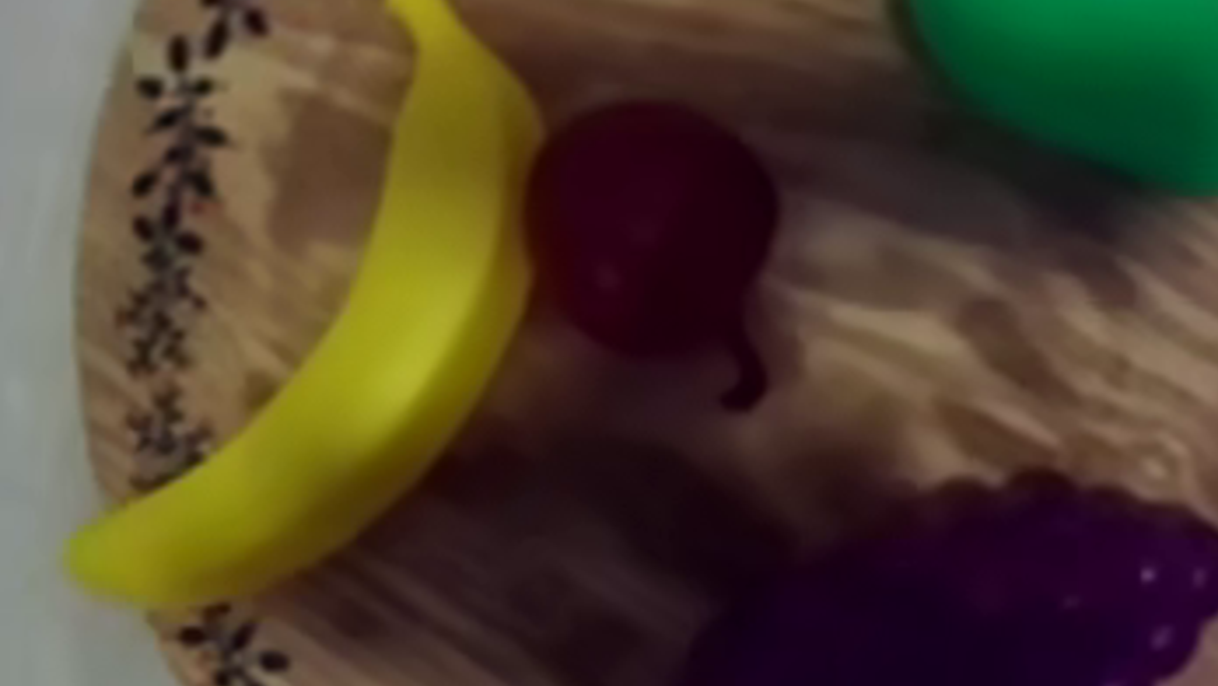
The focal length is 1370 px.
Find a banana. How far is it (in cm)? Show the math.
Pixel: (351, 432)
Opposite edges: (199, 603), (506, 69)
Span in the image = √((506 − 199)² + (603 − 69)²) = 616 px
Real span ≈ 12.6 cm
Distance from the camera = focal length × real span / span in the image = 1370 × 12.6 / 616 = 28.0 cm
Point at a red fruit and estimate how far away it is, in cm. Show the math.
Pixel: (652, 197)
Opposite edges: (641, 354), (662, 103)
Span in the image = √((662 − 641)² + (354 − 103)²) = 252 px
Real span ≈ 4.7 cm
Distance from the camera = focal length × real span / span in the image = 1370 × 4.7 / 252 = 25.6 cm
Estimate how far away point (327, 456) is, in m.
0.26
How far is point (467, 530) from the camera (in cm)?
29.2
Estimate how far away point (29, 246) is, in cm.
32.6
